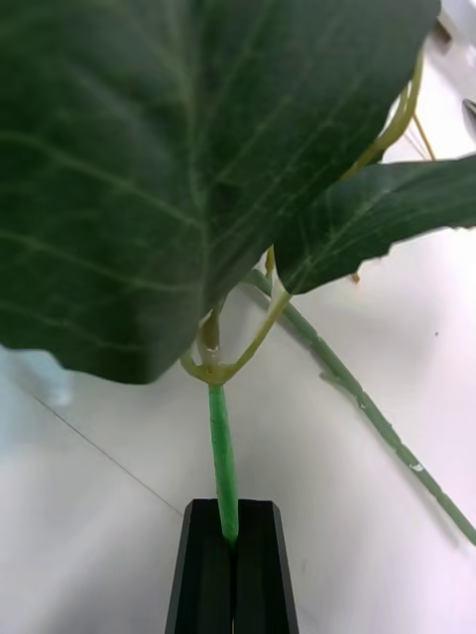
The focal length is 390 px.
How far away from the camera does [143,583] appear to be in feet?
0.389

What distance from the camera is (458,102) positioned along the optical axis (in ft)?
1.203

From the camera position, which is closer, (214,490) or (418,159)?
(214,490)

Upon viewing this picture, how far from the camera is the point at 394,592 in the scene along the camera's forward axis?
162 mm

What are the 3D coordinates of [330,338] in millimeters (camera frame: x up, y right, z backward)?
(-10, 46, -189)

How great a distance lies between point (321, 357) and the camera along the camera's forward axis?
7.13 inches

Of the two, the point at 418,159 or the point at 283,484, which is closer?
the point at 283,484

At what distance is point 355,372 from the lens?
0.190 meters

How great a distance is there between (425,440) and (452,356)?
63 mm

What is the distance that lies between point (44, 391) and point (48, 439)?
0.048 feet

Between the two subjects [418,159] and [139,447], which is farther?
[418,159]

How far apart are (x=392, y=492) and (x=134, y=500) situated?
120mm

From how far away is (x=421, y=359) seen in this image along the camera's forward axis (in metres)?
0.219

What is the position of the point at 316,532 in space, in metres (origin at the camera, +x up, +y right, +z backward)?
(-0.086, 0.032, -0.153)

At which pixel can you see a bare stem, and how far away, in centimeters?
(368, 406), 18.4 centimeters

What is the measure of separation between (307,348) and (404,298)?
0.085 metres

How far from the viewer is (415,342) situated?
0.220 metres

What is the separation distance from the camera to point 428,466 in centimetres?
19.6
